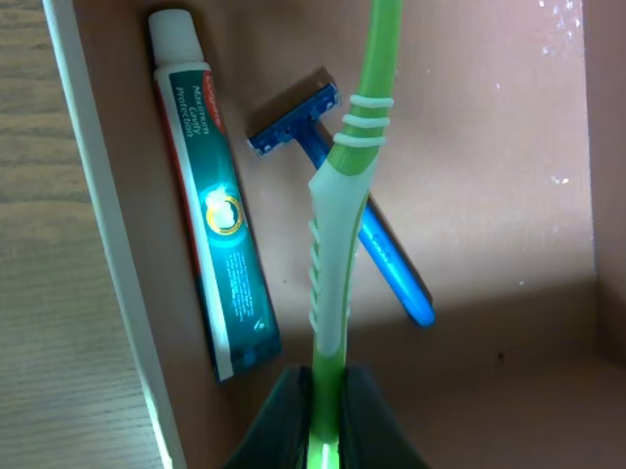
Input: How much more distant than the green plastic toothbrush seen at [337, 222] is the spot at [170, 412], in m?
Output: 0.024 m
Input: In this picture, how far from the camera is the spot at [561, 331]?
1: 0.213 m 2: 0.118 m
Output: 1
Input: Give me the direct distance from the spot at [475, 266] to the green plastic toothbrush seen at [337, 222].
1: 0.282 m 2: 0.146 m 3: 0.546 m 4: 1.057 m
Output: 2
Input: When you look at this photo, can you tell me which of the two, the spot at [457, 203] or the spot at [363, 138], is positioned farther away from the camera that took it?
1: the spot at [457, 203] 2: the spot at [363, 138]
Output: 1
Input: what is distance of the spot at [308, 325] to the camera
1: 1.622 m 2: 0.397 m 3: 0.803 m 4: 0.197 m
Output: 4
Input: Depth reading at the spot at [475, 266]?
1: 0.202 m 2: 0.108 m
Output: 1
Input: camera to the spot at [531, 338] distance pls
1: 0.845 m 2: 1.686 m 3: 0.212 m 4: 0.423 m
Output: 3
